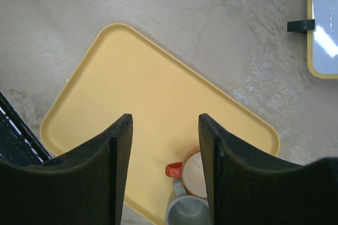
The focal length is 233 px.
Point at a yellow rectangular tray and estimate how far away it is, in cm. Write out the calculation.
Position in the image: (145, 89)
Edge pixels: (126, 181), (201, 75)
Span in pixels = √((201 - 126)² + (181 - 75)²) = 130 px
True span ≈ 19.6 cm
Depth = focal length × true span / span in pixels = 233 × 19.6 / 130 = 35.1 cm
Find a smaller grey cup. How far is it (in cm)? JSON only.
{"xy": [186, 215], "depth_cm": 34.2}
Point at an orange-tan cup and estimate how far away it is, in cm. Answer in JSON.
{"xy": [194, 175], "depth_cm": 29.2}
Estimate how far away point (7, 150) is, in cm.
35.9
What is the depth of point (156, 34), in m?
0.336
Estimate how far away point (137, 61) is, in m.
0.338
